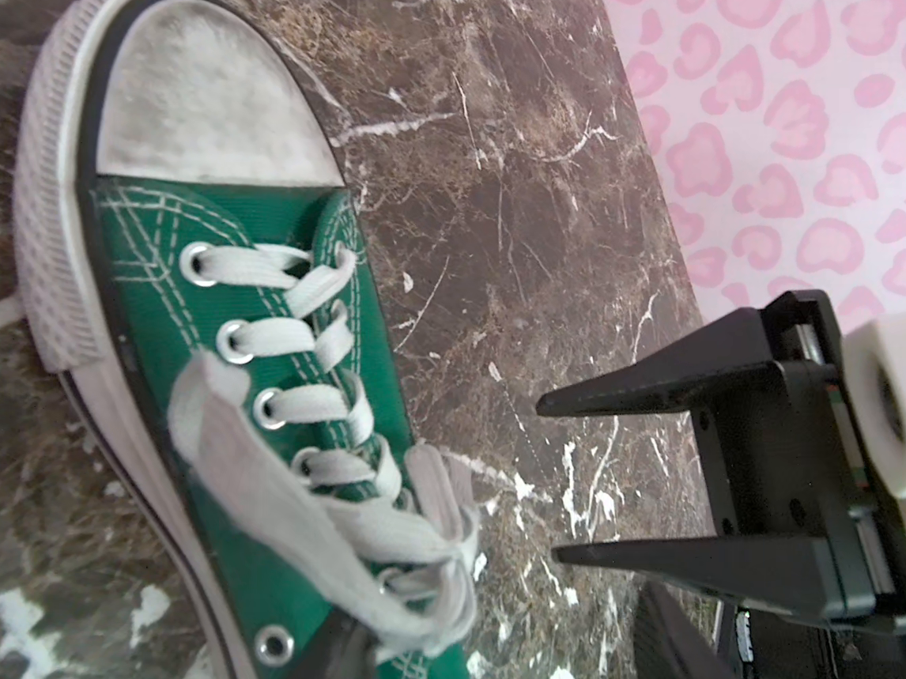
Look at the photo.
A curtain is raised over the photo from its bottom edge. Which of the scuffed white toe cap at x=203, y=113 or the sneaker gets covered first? the sneaker
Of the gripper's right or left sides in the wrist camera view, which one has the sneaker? left
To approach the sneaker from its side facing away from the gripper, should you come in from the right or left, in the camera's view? left
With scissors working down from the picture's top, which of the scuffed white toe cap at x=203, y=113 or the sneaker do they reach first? the scuffed white toe cap
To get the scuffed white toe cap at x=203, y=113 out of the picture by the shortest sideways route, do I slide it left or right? left
